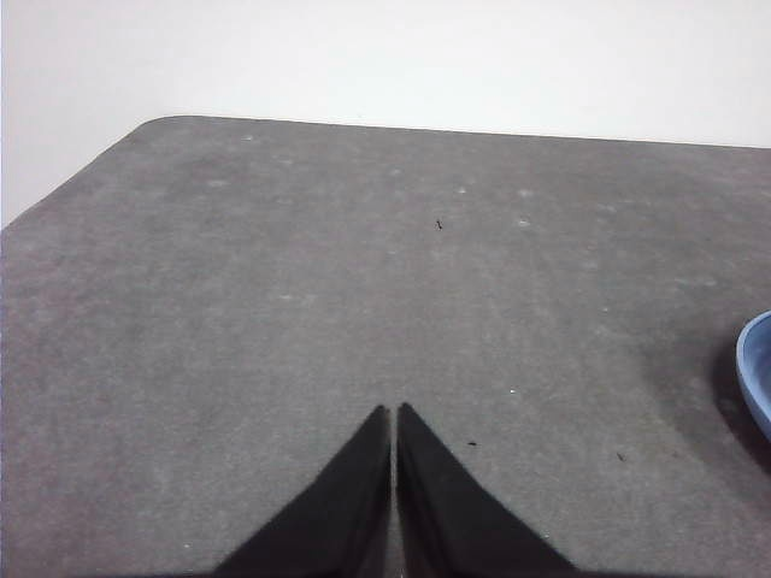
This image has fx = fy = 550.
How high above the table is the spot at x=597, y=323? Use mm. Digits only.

0

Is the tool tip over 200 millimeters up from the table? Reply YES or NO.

NO

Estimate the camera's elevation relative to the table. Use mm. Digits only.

208

